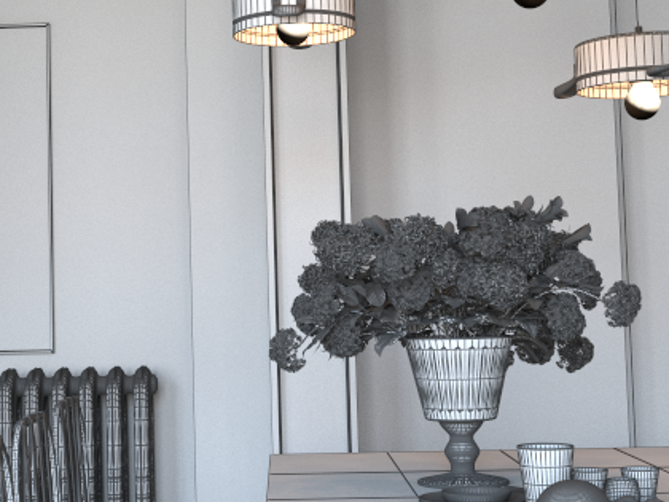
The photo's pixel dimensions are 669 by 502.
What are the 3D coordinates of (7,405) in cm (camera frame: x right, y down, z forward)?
(-123, 58, 525)

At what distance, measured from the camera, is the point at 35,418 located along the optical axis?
9.86 ft

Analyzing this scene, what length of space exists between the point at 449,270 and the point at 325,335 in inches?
12.9

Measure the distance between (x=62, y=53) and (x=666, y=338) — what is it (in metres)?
2.66

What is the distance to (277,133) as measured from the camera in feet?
16.5

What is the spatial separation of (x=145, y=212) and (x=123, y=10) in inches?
32.7

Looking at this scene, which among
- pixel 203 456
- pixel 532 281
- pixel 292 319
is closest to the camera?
pixel 532 281

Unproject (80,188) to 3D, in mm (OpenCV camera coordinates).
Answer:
(-1024, -250, 5629)

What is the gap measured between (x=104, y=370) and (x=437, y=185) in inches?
59.3

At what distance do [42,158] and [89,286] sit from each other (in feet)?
1.81

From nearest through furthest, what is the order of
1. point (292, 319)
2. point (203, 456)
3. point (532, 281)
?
1. point (532, 281)
2. point (292, 319)
3. point (203, 456)

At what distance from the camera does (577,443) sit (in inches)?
216

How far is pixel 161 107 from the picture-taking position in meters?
5.65

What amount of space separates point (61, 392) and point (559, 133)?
7.06 feet

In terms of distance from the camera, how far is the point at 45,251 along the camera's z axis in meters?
5.60

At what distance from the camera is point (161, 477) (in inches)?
221

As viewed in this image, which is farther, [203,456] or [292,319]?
[203,456]

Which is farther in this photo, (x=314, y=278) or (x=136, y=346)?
(x=136, y=346)

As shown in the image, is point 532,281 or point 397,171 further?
point 397,171

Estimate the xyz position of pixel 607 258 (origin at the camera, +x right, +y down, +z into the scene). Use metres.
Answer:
(1.04, 0.03, 5.52)

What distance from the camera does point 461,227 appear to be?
2.98 meters

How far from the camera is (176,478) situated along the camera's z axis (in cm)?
560

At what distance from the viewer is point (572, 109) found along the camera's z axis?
5.54m
